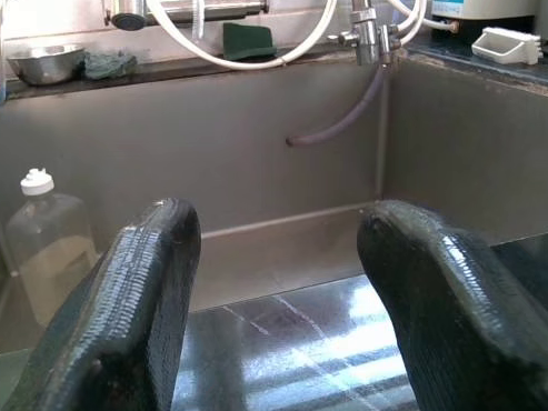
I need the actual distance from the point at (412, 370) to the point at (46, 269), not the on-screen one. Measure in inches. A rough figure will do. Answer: The distance of the point at (412, 370) from the point at (46, 269) is about 17 inches.
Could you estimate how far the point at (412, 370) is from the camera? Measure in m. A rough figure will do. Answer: The point at (412, 370) appears at a camera distance of 0.09 metres.
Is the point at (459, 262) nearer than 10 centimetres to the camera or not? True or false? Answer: True
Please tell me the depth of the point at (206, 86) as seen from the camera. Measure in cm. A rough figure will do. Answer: From where the picture was taken, the point at (206, 86) is about 52 centimetres away.
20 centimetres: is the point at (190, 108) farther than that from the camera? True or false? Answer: True
